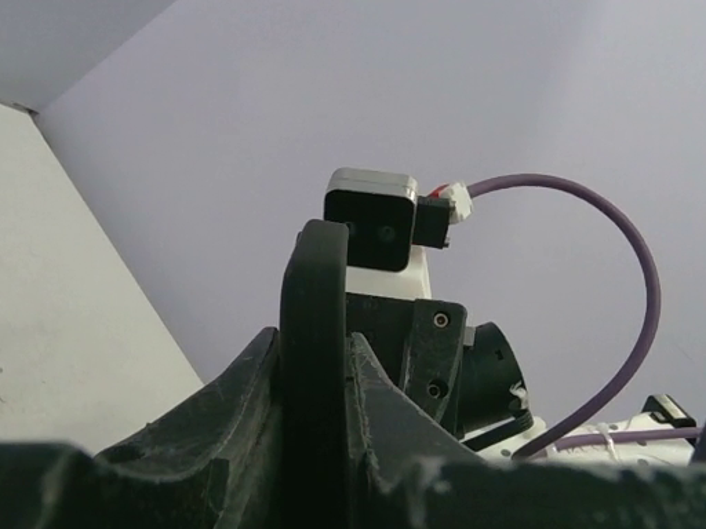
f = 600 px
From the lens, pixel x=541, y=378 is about 78.8cm away.
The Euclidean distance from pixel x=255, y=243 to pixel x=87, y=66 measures 35.8cm.
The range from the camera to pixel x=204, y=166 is 83.3cm.
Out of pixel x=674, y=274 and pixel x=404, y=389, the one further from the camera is pixel x=674, y=274.
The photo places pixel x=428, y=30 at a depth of 80.6cm.
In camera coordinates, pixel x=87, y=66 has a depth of 84.9cm.
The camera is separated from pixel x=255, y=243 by 81.8cm.
